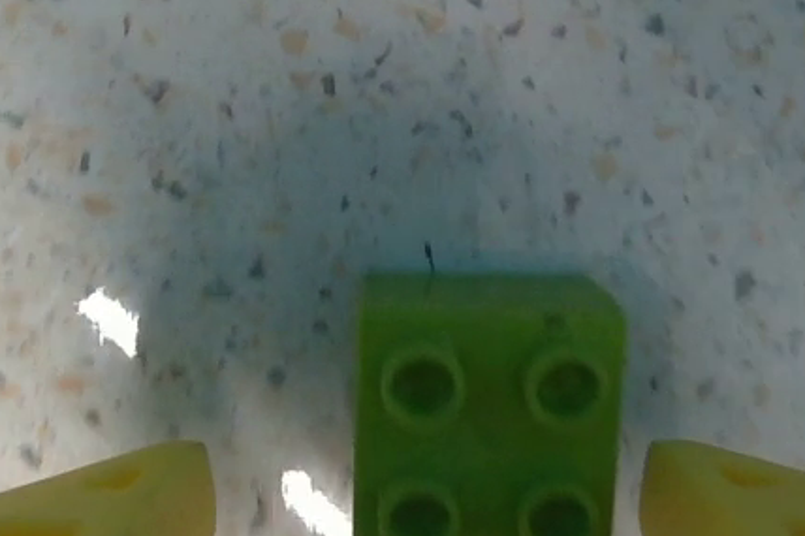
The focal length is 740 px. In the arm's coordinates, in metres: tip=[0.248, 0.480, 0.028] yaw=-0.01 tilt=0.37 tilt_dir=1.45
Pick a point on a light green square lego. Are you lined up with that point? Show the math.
Light green square lego: pixel (491, 442)
Going straight down, the gripper lands at: (425, 476)
Gap right in the image ~ 0.007 m
Gap up in the image ~ 0.007 m
Image right, in the arm's axes = (cos(yaw), sin(yaw)) = (cos(-0.01), sin(-0.01)) = (1.000, -0.010)
Image up, in the arm's axes = (-sin(yaw), cos(yaw)) = (0.010, 1.000)
Move = gap right * image right + gap up * image up = 0.007 * (1.000, -0.010) + 0.007 * (0.010, 1.000) = (0.007, 0.007) m
Target = tip + move = (0.248, 0.480) + (0.007, 0.007) = (0.255, 0.487) m
Length of the move = sqrt(0.007**2 + 0.007**2) = 0.010 m
Lined up (within 0.02 m)? 0.010 < 0.02, so yes
